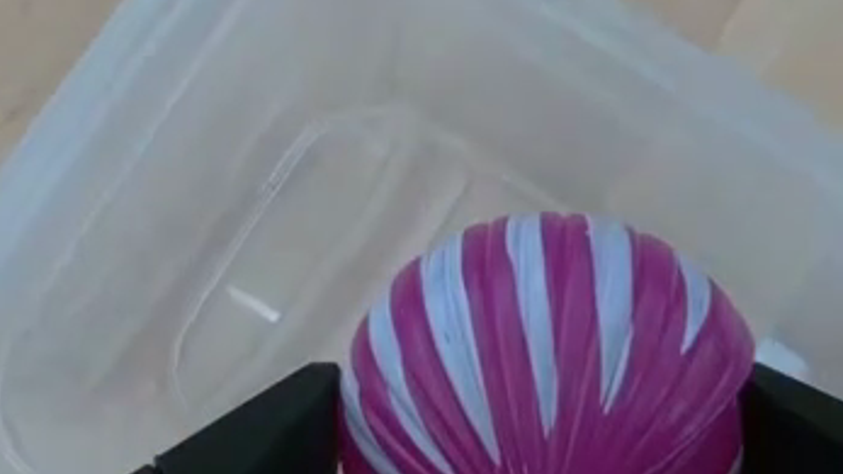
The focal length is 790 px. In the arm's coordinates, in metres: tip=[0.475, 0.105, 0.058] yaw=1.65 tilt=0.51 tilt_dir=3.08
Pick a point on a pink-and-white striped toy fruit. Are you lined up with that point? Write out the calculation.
Pink-and-white striped toy fruit: at (542, 426)
Where the gripper would land: (543, 404)
Gap right in the image ≈ -0.004 m
Gap up in the image ≈ -0.003 m
Image right, in the arm's axes = (cos(yaw), sin(yaw)) = (cos(1.65), sin(1.65)) = (-0.079, 0.997)
Image up, in the arm's axes = (-sin(yaw), cos(yaw)) = (-0.997, -0.079)
Move = gap right × image right + gap up × image up = -0.004 × (-0.079, 0.997) + (-0.003) × (-0.997, -0.079) = (0.003, -0.004) m
Goal = tip + move = (0.475, 0.105) + (0.003, -0.004) = (0.478, 0.101) m
Distance to move = √(0.003² + (-0.004)²) = 0.005 m
Lined up (within 0.02 m)? 0.005 < 0.02, so yes
